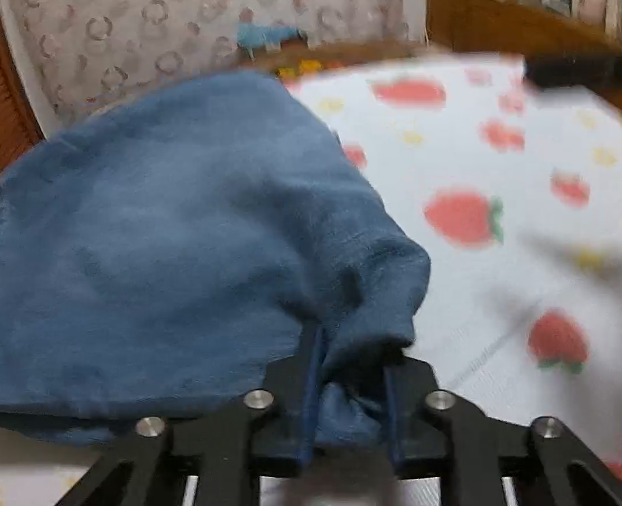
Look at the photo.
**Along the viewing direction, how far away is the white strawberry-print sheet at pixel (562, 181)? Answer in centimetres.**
The camera is 21.1cm from the white strawberry-print sheet at pixel (562, 181).

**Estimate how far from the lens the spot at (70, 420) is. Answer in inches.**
Close to 5.0in.

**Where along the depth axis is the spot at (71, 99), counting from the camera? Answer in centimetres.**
About 158.6cm.

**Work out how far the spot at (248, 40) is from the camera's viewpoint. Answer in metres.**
1.625m from the camera.

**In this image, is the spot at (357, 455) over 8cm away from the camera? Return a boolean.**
True

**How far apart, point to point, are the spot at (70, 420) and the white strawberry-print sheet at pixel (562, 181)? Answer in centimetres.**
Just about 33.6cm.

